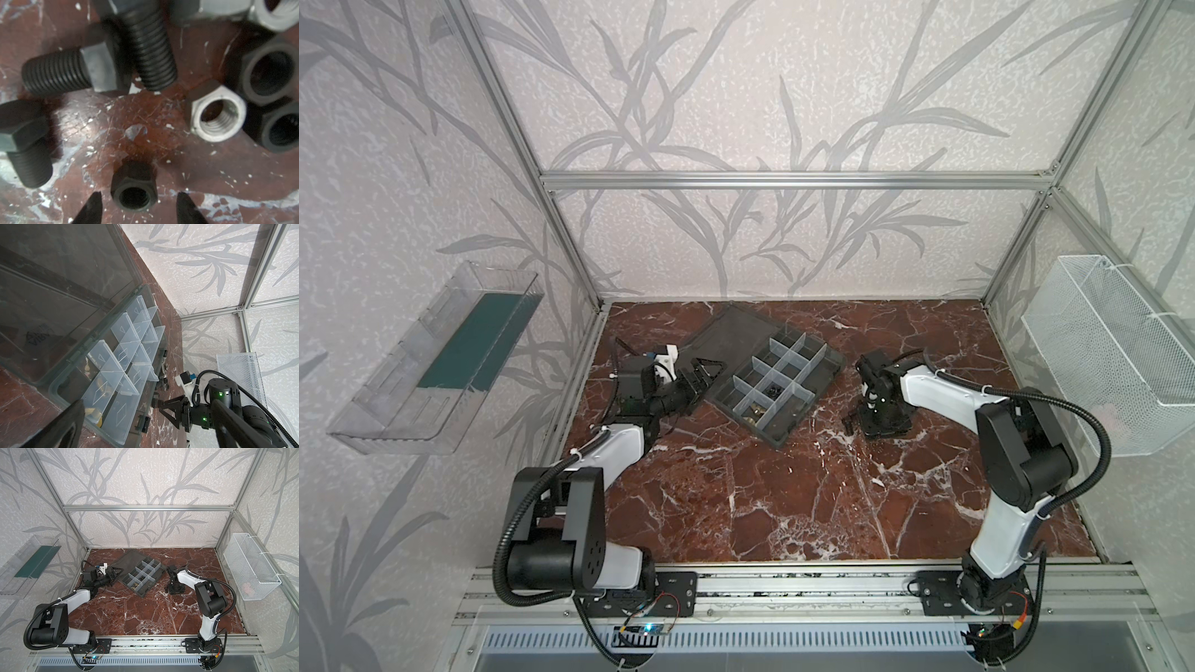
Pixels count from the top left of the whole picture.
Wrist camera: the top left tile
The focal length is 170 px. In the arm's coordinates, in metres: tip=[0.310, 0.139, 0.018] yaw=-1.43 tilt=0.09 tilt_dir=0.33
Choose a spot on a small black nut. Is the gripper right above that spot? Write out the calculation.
Small black nut: at (133, 192)
Going straight down, the gripper lands at: (135, 200)
Error right in the image ≈ -0.001 m
Error up in the image ≈ 0.002 m
Image right, in the arm's axes = (cos(yaw), sin(yaw)) = (cos(-1.43), sin(-1.43)) = (0.140, -0.990)
Image up, in the arm's axes = (-sin(yaw), cos(yaw)) = (0.990, 0.140)
Move = error right × image right + error up × image up = -0.001 × (0.140, -0.990) + 0.002 × (0.990, 0.140) = (0.002, 0.001) m
Target = tip + move = (0.310, 0.139) + (0.002, 0.001) = (0.312, 0.140) m
Distance to move = √(0.002² + 0.001²) = 0.002 m
Lined up (within 0.02 m)? 0.002 < 0.02, so yes
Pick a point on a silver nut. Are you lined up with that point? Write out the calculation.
Silver nut: at (217, 114)
Going straight down, the gripper lands at: (135, 200)
Error right in the image ≈ 0.041 m
Error up in the image ≈ 0.047 m
Image right, in the arm's axes = (cos(yaw), sin(yaw)) = (cos(-1.43), sin(-1.43)) = (0.140, -0.990)
Image up, in the arm's axes = (-sin(yaw), cos(yaw)) = (0.990, 0.140)
Move = error right × image right + error up × image up = 0.041 × (0.140, -0.990) + 0.047 × (0.990, 0.140) = (0.052, -0.034) m
Target = tip + move = (0.310, 0.139) + (0.052, -0.034) = (0.362, 0.105) m
Distance to move = √(0.052² + (-0.034)²) = 0.062 m
Lined up (within 0.02 m)? 0.062 ≥ 0.02, so no
